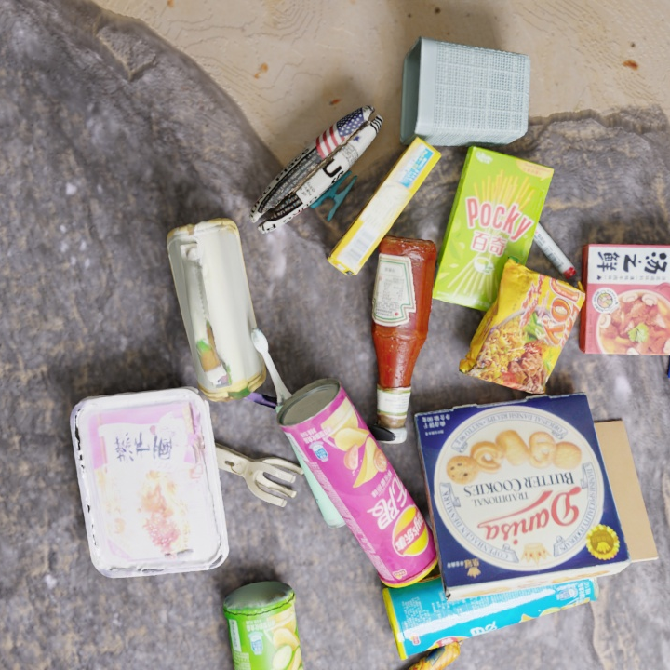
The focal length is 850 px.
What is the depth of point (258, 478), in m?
0.84
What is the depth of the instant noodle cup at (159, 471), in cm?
81.9
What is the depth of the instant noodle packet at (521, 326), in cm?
85.7
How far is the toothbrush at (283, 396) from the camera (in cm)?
83.5
